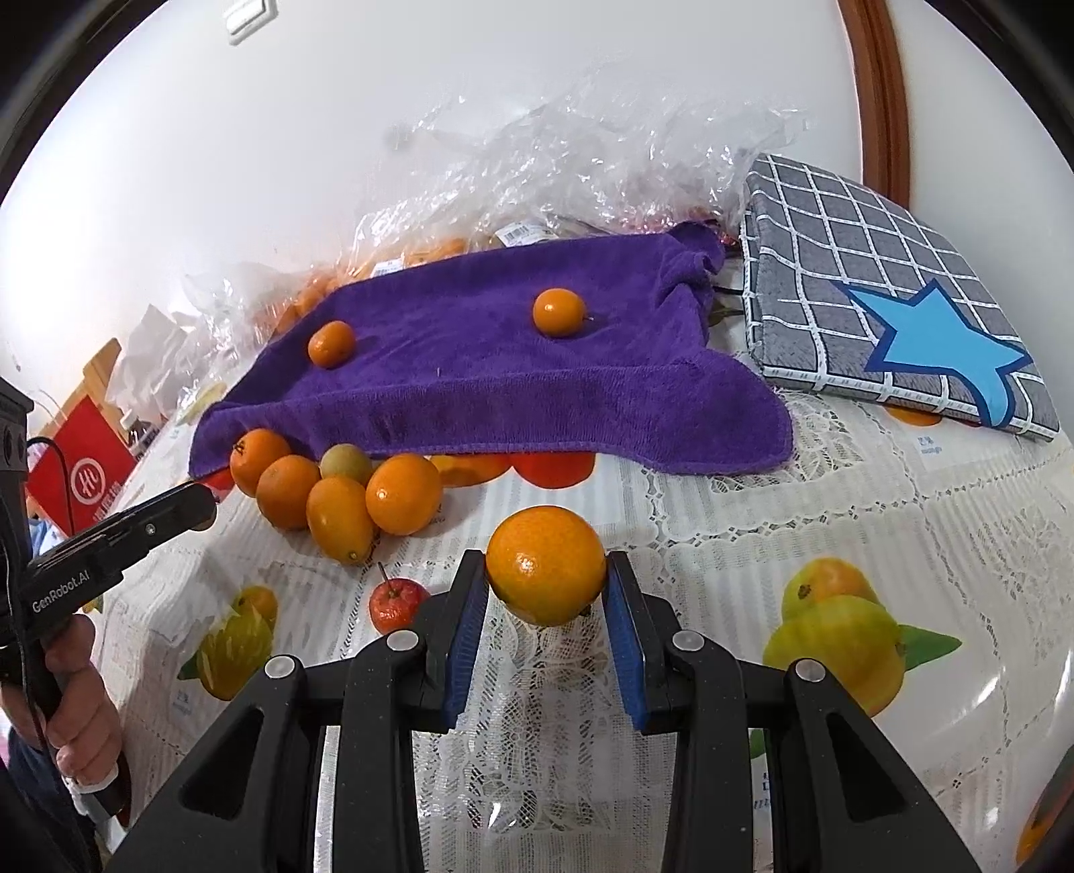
the purple towel depth (m): 0.156
the small red apple at x=397, y=598 ↔ the large orange at x=546, y=568 distance (m): 0.063
object width the large orange at x=546, y=568 (m): 0.030
